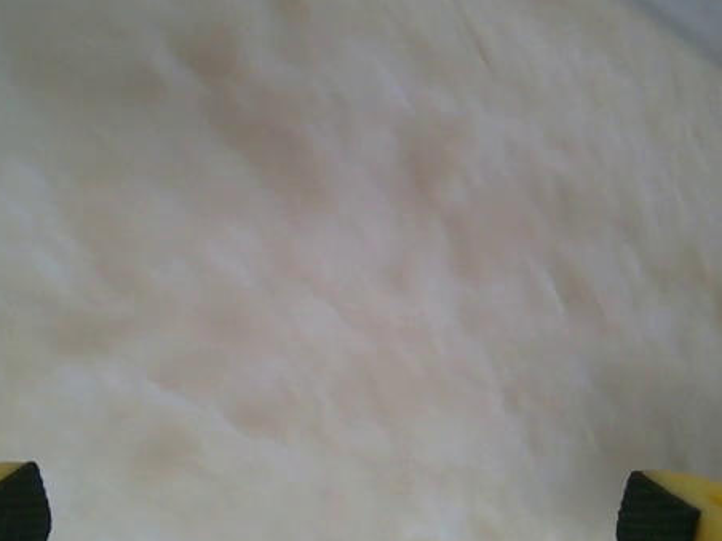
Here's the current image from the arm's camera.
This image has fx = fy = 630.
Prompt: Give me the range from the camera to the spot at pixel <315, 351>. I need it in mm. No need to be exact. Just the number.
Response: 306

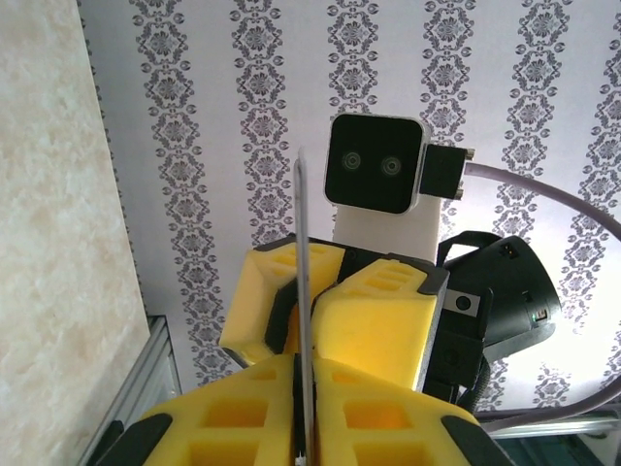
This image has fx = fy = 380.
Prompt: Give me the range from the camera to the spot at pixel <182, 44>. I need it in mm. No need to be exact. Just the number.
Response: 534

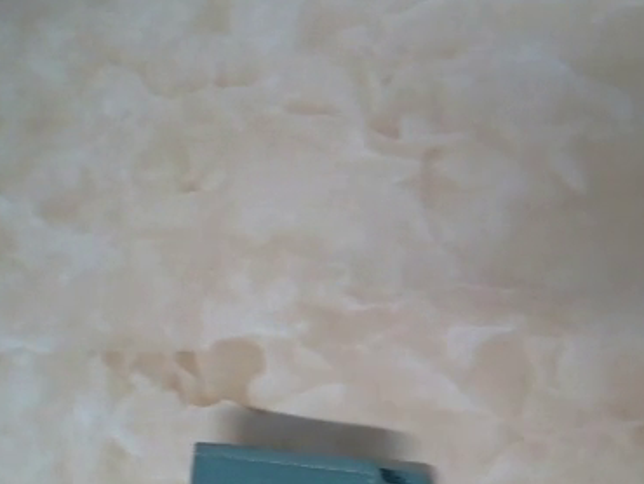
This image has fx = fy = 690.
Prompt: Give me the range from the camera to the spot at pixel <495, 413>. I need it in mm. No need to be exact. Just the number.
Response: 210

